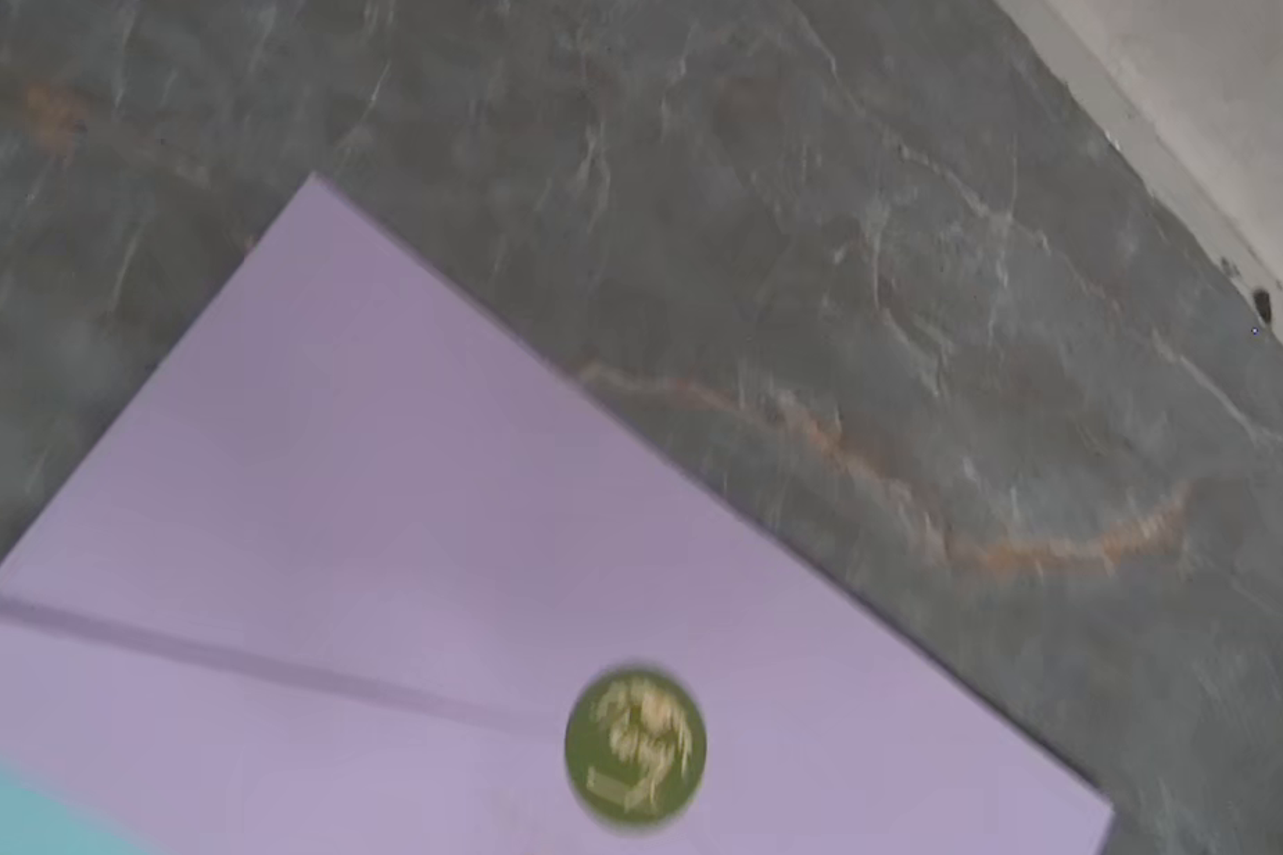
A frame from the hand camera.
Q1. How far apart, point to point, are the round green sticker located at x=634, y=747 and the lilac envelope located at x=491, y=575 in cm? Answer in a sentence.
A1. The round green sticker and the lilac envelope are 4.4 cm apart.

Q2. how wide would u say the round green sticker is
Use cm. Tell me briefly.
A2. In reality, the round green sticker is 3.0 cm wide.

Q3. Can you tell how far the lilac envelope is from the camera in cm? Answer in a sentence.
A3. The distance from the camera to the lilac envelope comes out to 18.4 cm.

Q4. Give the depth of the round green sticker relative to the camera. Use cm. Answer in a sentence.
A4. The distance between the lens and the round green sticker is 19.0 cm.

